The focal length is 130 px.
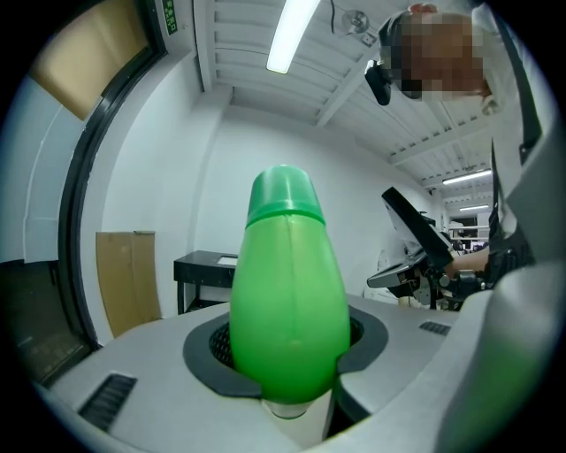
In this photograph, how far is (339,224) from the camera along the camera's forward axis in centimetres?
165.7

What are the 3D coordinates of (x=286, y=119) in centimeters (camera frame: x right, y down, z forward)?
(1.8, -139.9, 151.1)

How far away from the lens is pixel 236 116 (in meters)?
1.333

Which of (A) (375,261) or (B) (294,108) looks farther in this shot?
(A) (375,261)

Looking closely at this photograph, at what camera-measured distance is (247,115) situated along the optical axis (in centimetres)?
137.0

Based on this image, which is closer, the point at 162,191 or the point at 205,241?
the point at 162,191

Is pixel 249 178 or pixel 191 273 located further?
pixel 249 178

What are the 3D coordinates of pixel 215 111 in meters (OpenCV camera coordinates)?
(-0.754, -1.240, 1.093)

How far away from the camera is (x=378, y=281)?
242 millimetres

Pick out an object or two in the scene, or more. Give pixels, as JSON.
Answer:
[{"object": "bottle", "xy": [287, 301]}]

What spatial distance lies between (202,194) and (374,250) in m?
2.448

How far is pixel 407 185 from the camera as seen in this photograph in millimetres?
2302

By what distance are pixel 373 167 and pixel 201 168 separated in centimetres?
249.2

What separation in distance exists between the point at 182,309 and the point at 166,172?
1158 mm

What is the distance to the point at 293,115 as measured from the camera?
1542 mm

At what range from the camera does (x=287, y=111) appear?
1520mm

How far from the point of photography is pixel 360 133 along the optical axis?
1747mm

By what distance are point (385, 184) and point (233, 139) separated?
8.180 feet
